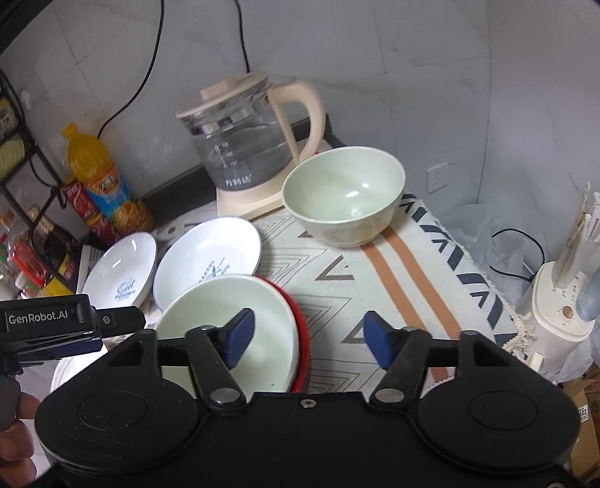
Prompt: I'd like the distance from the camera to point (89, 317). Give it in cm. Answer in a sentence.
Response: Measured from the camera, point (89, 317) is 11.0 centimetres away.

Prompt: What's the depth of point (345, 28) in this frame? Give it in cm. Answer in a sentence.
Response: From the viewpoint of this photo, point (345, 28) is 43.4 centimetres away.

Prompt: How far is it from point (496, 167) over to point (284, 160)? Give it in cm. Answer in a sentence.
Response: From point (496, 167) to point (284, 160) it is 77.8 centimetres.

Prompt: Taking point (94, 405) as the reference, how far behind it is point (284, 160) in depth? Give it in cm. Answer in a sentence.
Response: Point (284, 160) is farther from the camera than point (94, 405) by 36.4 centimetres.

Prompt: how about point (171, 293), is it farther than 60 centimetres from the camera
Response: nope

Prompt: Estimate the distance from the camera to point (501, 59). Give it in cm. Answer in a sentence.
Response: The distance between the camera and point (501, 59) comes out to 50.6 centimetres.

Prompt: From the camera, how far is point (496, 167)? Give it in cm. Answer in a sentence.
Response: Along the camera's viewing axis, point (496, 167) is 76.3 centimetres out.

Prompt: Could you work out the distance between point (89, 317) and point (501, 59)? Give it in cm. Answer in a sentence.
Response: The actual distance between point (89, 317) and point (501, 59) is close to 95.4 centimetres.

